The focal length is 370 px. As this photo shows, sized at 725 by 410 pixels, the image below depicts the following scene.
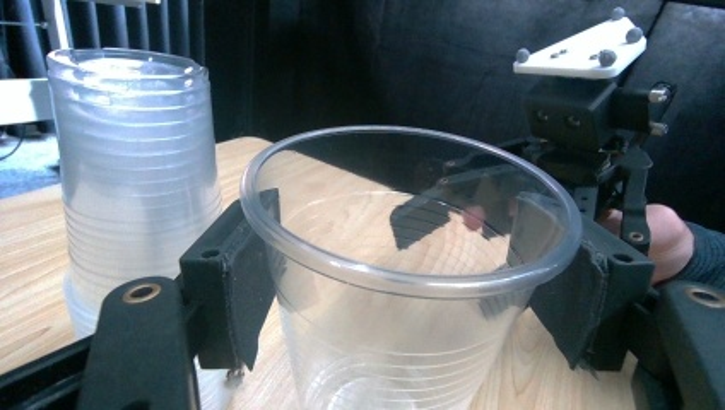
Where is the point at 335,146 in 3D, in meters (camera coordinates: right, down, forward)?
(-0.008, -0.018, 0.115)

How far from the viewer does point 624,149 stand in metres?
0.187

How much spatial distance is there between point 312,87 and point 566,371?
1340mm

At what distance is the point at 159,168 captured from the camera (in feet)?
0.436

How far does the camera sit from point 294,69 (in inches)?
56.61

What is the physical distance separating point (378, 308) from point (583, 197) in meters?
0.158

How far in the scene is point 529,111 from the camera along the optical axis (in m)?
0.204

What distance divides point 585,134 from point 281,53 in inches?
56.12

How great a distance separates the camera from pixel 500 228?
110mm

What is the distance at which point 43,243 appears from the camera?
30.6 centimetres

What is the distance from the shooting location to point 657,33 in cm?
73.0

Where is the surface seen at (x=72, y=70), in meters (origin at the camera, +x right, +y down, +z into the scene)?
(-0.092, -0.043, 0.117)

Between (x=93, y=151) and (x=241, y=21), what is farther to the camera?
(x=241, y=21)

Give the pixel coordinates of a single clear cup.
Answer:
[385, 359]

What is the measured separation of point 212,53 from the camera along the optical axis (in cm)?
151.5

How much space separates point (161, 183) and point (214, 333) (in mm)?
81

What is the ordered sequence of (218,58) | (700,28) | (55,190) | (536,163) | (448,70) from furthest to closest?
(218,58)
(448,70)
(700,28)
(55,190)
(536,163)

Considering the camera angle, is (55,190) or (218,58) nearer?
(55,190)
